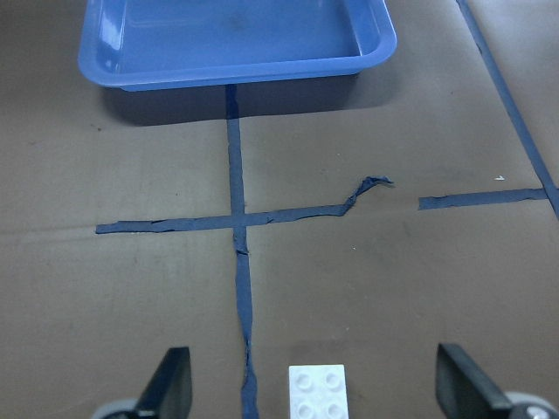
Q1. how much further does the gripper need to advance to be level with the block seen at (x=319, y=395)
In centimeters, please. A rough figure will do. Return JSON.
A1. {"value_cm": 6}

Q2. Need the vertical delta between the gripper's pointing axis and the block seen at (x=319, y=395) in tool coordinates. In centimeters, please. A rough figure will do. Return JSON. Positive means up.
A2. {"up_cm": -5}

